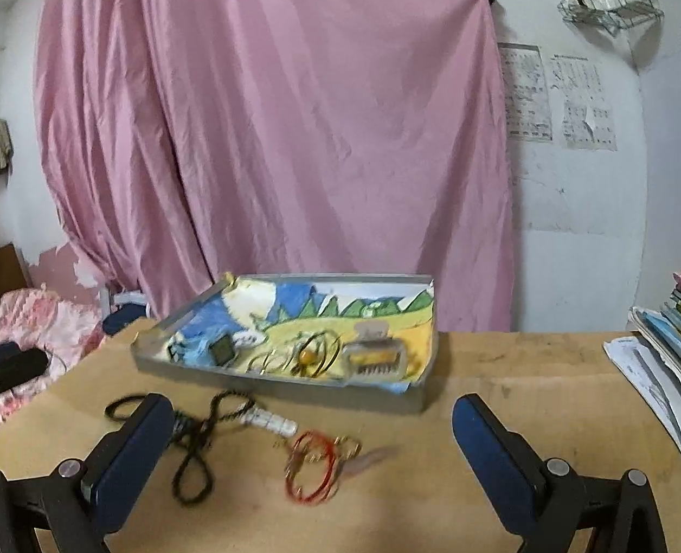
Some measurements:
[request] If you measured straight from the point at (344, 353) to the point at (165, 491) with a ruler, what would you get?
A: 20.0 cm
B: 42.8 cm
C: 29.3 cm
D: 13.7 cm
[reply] A
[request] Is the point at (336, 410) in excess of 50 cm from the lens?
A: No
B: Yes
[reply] A
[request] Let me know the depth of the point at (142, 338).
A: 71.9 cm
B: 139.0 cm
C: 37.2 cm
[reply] C
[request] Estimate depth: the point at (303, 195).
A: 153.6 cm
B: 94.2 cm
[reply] B
